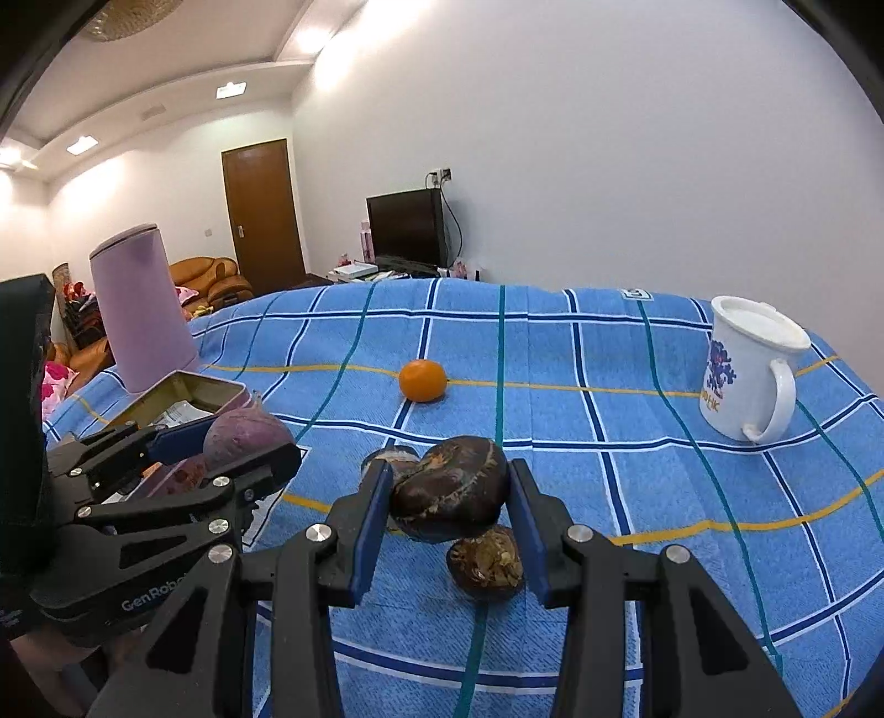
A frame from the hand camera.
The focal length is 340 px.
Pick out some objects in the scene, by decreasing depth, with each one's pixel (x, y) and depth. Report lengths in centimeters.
brown wooden door: [258, 186]; 328.9 cm
brown leather sofa: [218, 281]; 297.9 cm
black television: [409, 226]; 182.8 cm
orange fruit: [420, 380]; 27.9 cm

